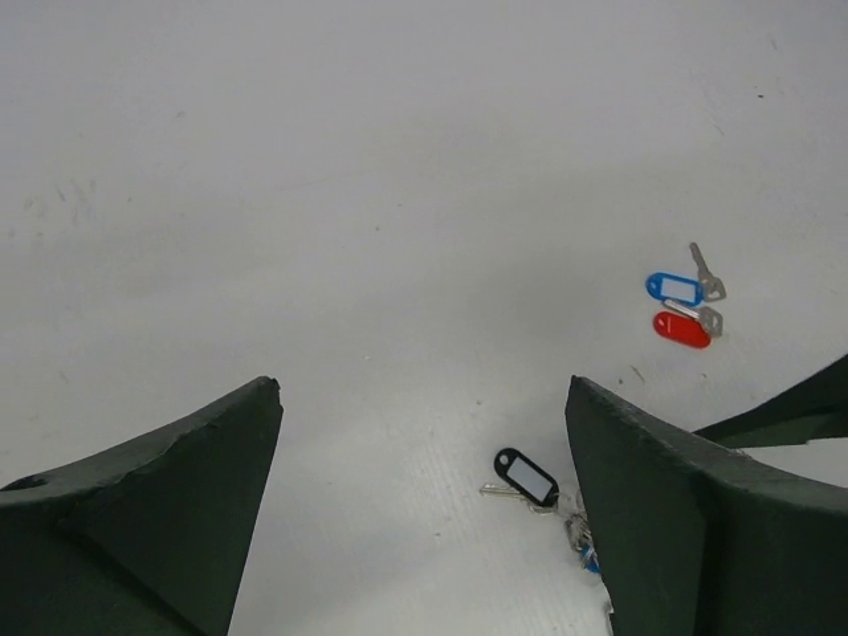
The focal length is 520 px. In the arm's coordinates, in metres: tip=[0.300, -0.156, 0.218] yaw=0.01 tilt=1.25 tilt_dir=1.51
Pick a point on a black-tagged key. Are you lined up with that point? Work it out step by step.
Black-tagged key: pixel (526, 478)
Going straight down, the gripper lands at: (364, 460)
Offset right in the picture ≈ 0.108 m
Offset up in the picture ≈ -0.009 m
Picture right, in the arm's axes = (cos(yaw), sin(yaw)) = (cos(0.01), sin(0.01)) = (1.000, 0.010)
Picture up, in the arm's axes = (-sin(yaw), cos(yaw)) = (-0.010, 1.000)
Move = offset right · picture right + offset up · picture up = 0.108 · (1.000, 0.010) + (-0.009) · (-0.010, 1.000) = (0.108, -0.008) m
Target = tip + move = (0.300, -0.156) + (0.108, -0.008) = (0.408, -0.164) m
Length of the move = √(0.108² + (-0.008)²) = 0.108 m
Lined up (within 0.02 m)? 0.108 ≥ 0.02, so no
